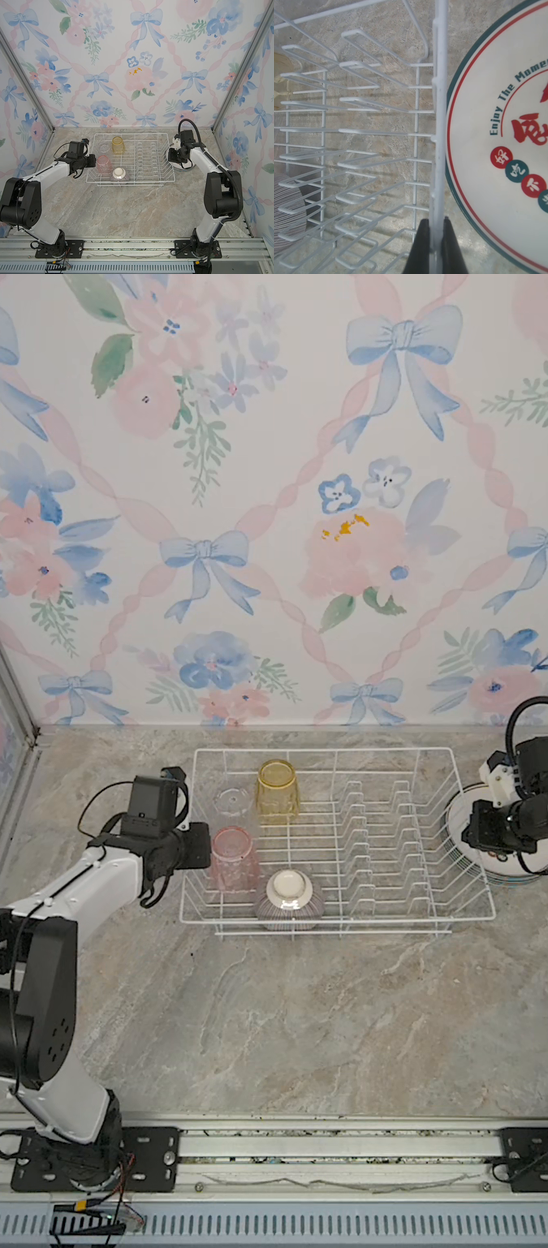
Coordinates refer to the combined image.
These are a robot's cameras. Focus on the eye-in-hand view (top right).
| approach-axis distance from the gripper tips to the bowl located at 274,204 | 0.09 m |
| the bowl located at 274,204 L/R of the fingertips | left |
